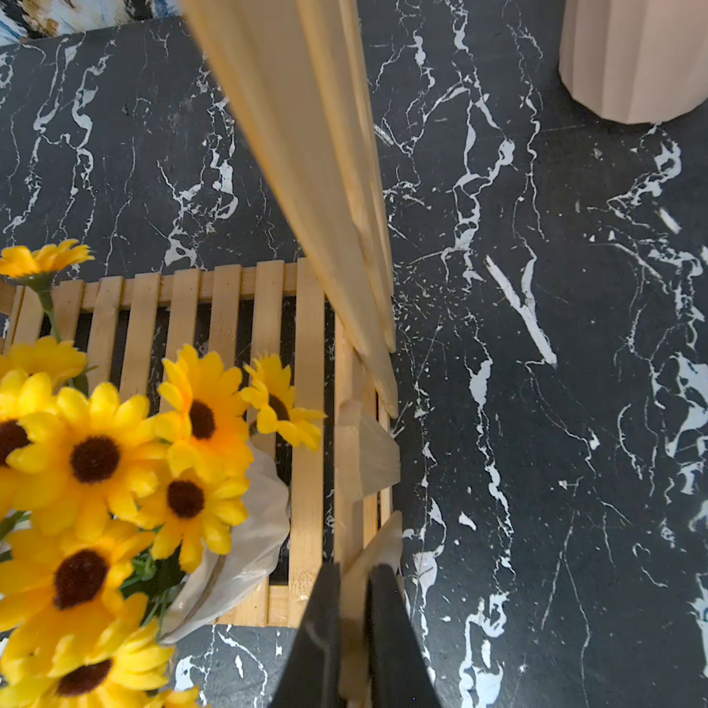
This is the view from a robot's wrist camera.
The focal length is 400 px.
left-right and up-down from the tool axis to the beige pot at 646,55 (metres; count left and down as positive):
-0.16, -0.13
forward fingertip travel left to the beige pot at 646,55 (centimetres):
21
